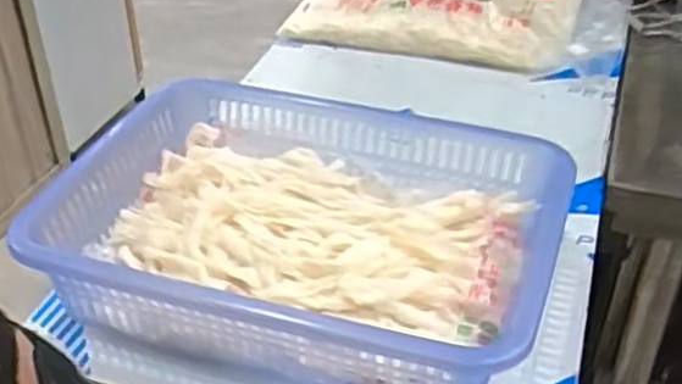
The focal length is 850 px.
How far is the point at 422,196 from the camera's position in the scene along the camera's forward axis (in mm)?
762

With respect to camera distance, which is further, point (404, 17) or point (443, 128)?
point (404, 17)

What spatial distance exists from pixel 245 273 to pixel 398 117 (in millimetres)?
215

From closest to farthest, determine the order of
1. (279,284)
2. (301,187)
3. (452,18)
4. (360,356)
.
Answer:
(360,356) < (279,284) < (301,187) < (452,18)

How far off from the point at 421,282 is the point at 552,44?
1.603ft

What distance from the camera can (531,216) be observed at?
0.720 meters

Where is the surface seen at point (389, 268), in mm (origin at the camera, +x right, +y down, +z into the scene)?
(39, 62, 681)

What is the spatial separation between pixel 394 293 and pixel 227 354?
13.5cm

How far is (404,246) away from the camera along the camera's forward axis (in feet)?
2.284

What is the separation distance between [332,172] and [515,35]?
0.383 meters

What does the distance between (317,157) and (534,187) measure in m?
0.200

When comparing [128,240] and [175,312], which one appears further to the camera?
[128,240]

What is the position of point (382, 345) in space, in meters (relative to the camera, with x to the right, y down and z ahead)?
(0.026, 0.098, 0.539)

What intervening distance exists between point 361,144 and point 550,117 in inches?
12.94

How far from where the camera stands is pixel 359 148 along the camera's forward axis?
2.604 ft

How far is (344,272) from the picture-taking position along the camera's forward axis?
668mm

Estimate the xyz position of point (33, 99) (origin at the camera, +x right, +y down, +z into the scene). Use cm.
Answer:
(-71.3, -21.4, 195.3)

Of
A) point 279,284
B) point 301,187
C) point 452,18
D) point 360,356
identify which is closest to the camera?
point 360,356

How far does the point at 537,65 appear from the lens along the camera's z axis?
3.393 feet

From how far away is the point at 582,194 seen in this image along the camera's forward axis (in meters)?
0.865

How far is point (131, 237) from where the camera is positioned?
70.6cm

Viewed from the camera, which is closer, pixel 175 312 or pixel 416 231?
pixel 175 312

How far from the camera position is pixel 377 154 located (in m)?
0.792
